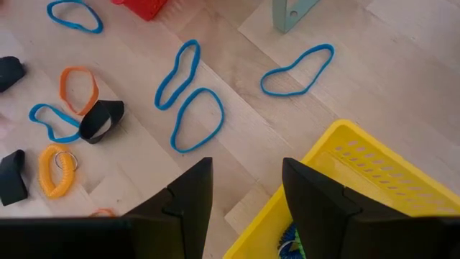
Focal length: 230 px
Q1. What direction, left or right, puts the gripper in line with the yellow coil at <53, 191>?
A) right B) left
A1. B

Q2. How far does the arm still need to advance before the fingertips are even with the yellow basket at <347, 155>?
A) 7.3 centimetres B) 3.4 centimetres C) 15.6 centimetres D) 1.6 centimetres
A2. A

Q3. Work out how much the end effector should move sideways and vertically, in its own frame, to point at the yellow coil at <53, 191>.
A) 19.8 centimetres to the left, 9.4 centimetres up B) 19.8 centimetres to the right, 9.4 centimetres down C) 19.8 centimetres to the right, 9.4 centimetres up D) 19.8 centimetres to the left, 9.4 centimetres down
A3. D

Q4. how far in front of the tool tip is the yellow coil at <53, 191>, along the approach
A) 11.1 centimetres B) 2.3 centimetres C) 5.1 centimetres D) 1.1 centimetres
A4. A

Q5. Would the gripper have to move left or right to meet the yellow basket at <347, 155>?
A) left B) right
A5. B

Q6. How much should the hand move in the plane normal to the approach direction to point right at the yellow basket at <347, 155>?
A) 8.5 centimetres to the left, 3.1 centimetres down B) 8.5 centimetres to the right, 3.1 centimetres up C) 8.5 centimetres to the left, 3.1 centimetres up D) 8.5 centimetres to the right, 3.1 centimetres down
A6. D

